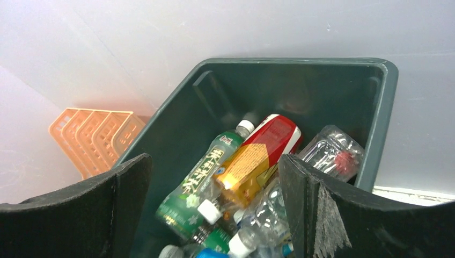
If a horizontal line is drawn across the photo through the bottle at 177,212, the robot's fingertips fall above it.
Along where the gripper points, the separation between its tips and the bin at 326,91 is 13 centimeters.
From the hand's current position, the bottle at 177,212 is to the left.
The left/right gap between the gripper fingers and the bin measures 13 centimeters to the right.
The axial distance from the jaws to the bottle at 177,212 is 3 centimeters.
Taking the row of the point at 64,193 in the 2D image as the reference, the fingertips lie above it.
